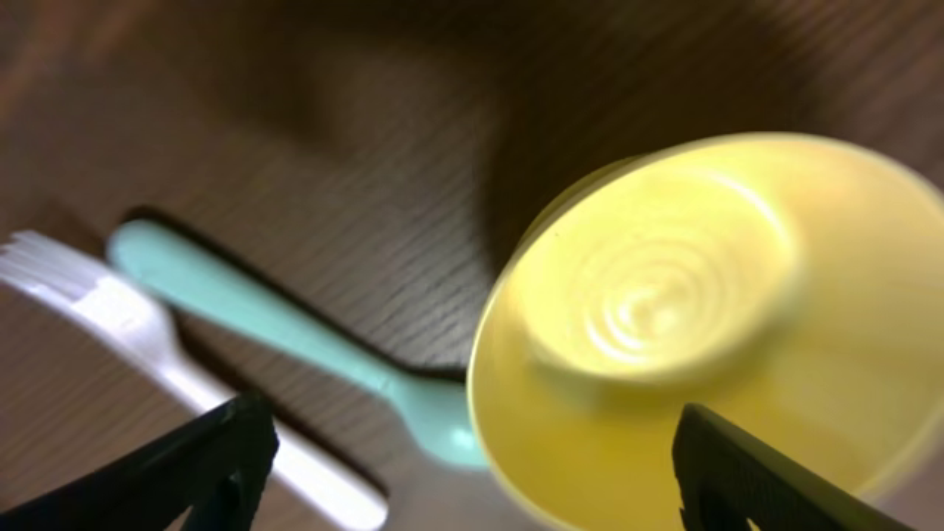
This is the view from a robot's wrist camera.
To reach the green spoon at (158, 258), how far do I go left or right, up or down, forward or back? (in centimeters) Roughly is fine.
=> Left 10 cm / up 1 cm / forward 7 cm
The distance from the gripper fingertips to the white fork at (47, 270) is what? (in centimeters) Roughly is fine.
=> Approx. 16 cm
